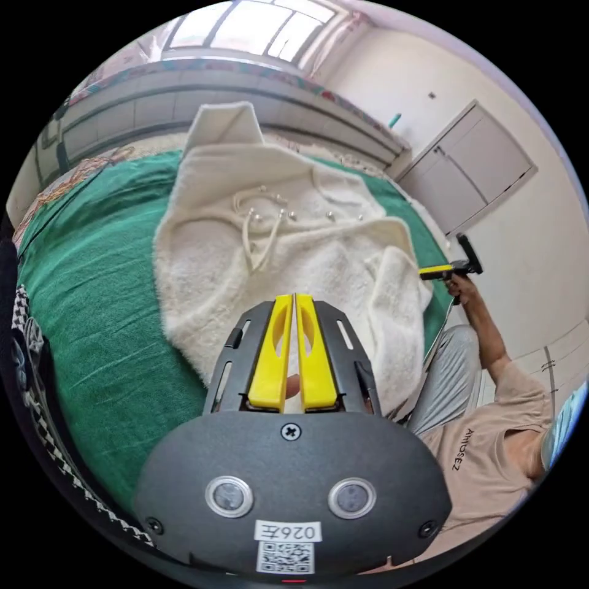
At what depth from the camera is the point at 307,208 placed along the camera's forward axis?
37.4 cm

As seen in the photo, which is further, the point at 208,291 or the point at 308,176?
the point at 308,176

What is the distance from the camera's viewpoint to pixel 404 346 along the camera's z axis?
0.253 metres

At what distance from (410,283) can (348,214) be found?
9.61 inches

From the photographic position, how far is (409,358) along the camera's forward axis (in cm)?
24.7

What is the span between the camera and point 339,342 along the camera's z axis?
86 millimetres

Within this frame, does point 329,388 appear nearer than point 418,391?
Yes

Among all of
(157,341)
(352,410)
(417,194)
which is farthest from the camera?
(417,194)

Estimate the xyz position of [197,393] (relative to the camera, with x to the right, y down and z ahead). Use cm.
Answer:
(-12.0, 11.4, 17.0)

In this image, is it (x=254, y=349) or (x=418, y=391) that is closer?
(x=254, y=349)

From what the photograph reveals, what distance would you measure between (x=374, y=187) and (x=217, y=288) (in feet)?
2.763

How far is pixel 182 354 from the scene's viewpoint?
0.181 metres

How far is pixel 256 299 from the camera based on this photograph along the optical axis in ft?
0.789

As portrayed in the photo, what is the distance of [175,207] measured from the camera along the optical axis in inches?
8.58

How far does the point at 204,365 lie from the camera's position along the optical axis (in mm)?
185

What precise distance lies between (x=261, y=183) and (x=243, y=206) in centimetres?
8.9

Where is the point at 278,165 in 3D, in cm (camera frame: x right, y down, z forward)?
(-4.2, -31.9, 33.6)

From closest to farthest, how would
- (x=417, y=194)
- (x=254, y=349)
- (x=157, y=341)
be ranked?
(x=254, y=349) < (x=157, y=341) < (x=417, y=194)

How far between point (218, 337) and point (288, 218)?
26.6 centimetres

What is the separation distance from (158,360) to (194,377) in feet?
0.172

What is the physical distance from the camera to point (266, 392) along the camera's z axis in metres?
0.064

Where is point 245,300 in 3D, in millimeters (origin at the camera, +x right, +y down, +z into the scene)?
(-72, 1, 233)

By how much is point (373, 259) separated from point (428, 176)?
8.335ft
